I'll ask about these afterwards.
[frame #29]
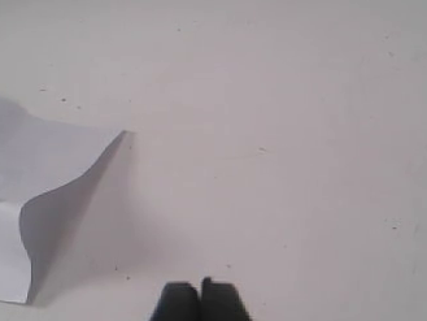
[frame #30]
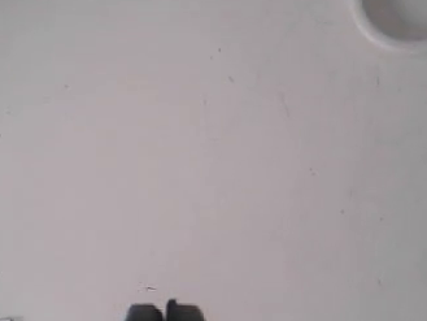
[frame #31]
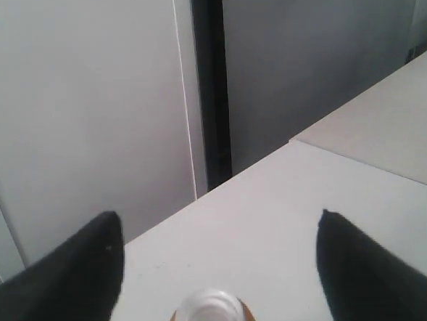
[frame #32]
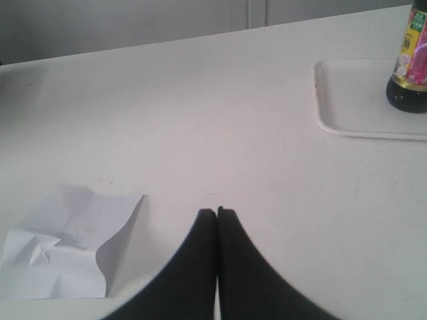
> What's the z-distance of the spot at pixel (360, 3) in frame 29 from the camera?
Approximately 17.8 in.
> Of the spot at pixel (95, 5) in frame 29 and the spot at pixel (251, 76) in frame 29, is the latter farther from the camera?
No.
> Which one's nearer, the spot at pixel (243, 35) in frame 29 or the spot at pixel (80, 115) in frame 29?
The spot at pixel (80, 115) in frame 29.
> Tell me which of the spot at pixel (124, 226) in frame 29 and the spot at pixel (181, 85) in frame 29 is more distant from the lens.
The spot at pixel (181, 85) in frame 29.
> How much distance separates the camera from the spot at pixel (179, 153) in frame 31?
Approximately 43.1 in.
